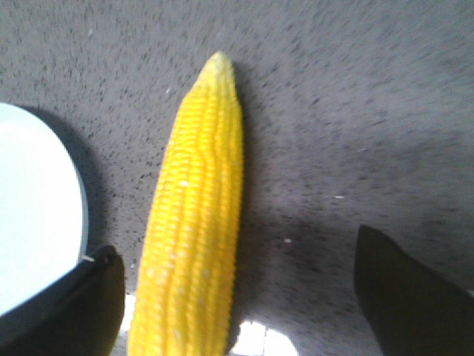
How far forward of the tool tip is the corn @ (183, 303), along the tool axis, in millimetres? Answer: Approx. 40 millimetres.
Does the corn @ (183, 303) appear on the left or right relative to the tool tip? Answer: Left, I think.
